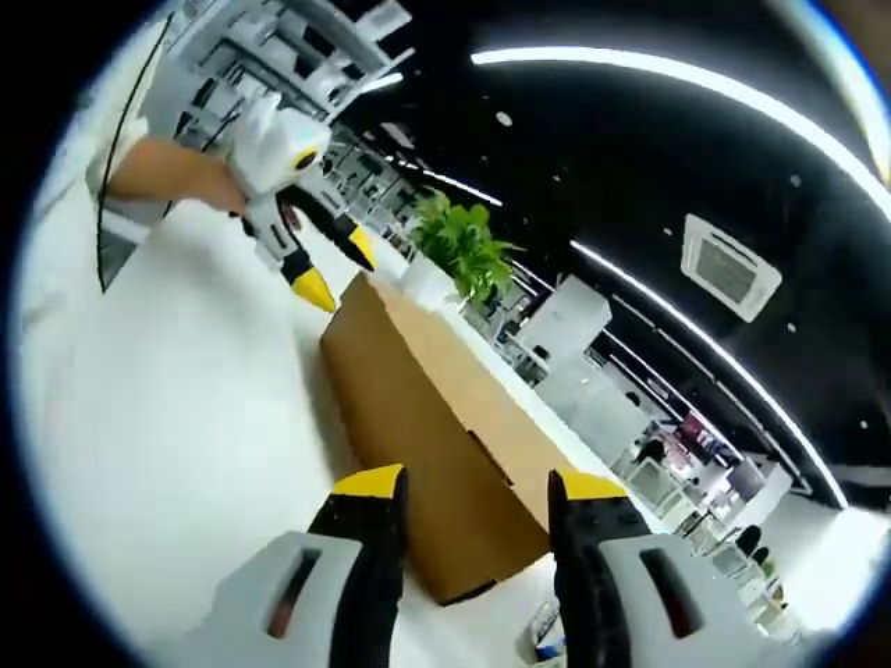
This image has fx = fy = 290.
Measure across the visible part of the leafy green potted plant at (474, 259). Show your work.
Actual size ≈ 27.5 cm
Opposite edges: (415, 245), (510, 268)
Apparent size = √((510 - 415)² + (268 - 245)²) = 98 px
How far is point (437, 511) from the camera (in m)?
0.153
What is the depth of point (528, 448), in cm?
20.4
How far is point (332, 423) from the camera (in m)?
0.212
